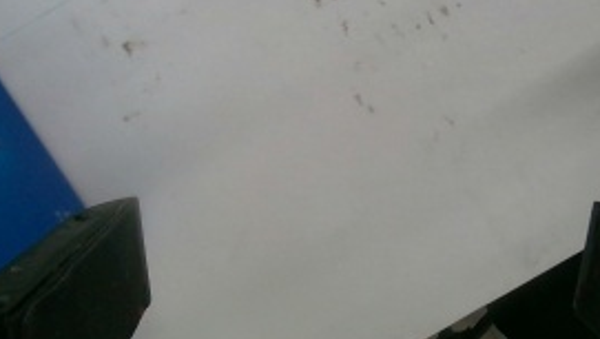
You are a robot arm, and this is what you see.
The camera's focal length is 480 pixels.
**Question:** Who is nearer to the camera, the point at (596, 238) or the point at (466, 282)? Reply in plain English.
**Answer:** the point at (596, 238)

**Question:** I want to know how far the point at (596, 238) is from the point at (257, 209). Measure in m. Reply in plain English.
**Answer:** roughly 0.24m

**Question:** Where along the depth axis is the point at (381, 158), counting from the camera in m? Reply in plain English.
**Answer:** It's roughly 0.31m from the lens.

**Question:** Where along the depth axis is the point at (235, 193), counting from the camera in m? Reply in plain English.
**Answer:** 0.31m from the camera.

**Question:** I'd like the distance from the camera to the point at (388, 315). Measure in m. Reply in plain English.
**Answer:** The point at (388, 315) sits about 0.32m away.

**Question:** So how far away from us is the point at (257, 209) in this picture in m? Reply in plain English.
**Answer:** Roughly 0.31m from the viewpoint.

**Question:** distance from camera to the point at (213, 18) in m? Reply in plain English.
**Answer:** Somewhere near 0.30m.

